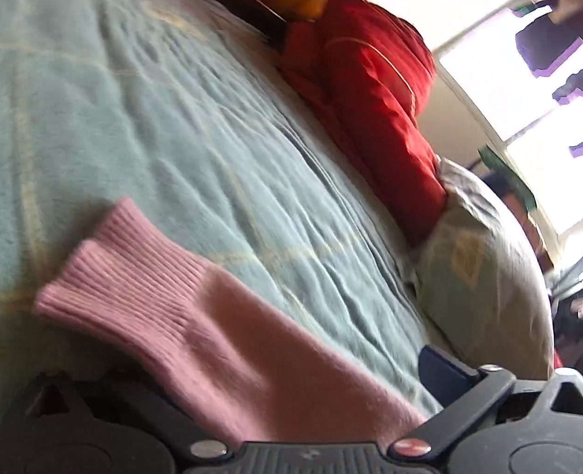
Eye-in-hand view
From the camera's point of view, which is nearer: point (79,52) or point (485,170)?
point (79,52)

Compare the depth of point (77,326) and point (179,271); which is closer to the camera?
point (77,326)

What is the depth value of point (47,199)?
roughly 11.5 centimetres

